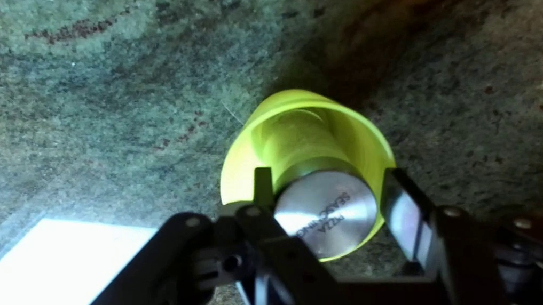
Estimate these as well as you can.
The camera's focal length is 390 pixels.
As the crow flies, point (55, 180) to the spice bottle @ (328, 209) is 7.6 inches.
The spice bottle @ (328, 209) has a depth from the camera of 6.1 inches.
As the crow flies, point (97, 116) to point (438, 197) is 9.0 inches.
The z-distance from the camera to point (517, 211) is 10.9 inches.
